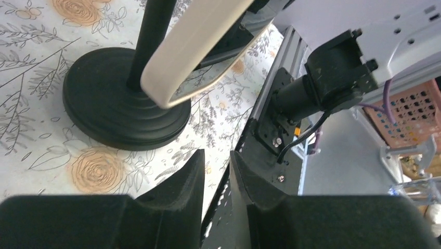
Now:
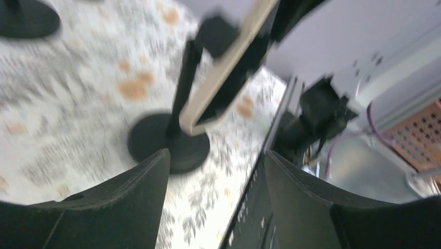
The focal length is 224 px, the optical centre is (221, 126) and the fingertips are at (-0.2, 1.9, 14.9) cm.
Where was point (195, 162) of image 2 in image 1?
[168, 133]
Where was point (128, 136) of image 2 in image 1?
[66, 81]
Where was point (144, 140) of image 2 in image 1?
[92, 92]
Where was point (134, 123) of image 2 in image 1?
[77, 61]
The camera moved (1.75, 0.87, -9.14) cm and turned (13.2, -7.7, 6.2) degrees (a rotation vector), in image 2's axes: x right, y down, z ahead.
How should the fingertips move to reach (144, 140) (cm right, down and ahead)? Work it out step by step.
Same point in image 1: (92, 92)
Lens distortion: small
With the camera's turn undone = (92, 92) rotated by (-13.2, 7.7, -6.2) degrees = (130, 156)
Parallax in y = 156 - 140 = 16 px
Pixels from centre = 156 - 126 = 30 px
Depth = (focal length · move down - pixels from centre · move ahead) / parallax = (224 · 0.87 - 30 · (-9.14)) / 16 = (194.88 - (-274.2)) / 16 = 469.08 / 16 = 29.3 cm
Right of the camera = (x - centre x) · depth / focal length = (144 - 221) · 29.3 / 224 = -10.1 cm
Down from the camera = (y - centre y) · depth / focal length = (140 - 126) · 29.3 / 224 = 1.8 cm
From the fingertips = (right, down, depth) - fingertips = (-10.1, 1.8, 29.3) - (-0.2, 1.9, 14.9) = (-9.9, -0.1, 14.4) cm
Is that point where the fingertips would close? no
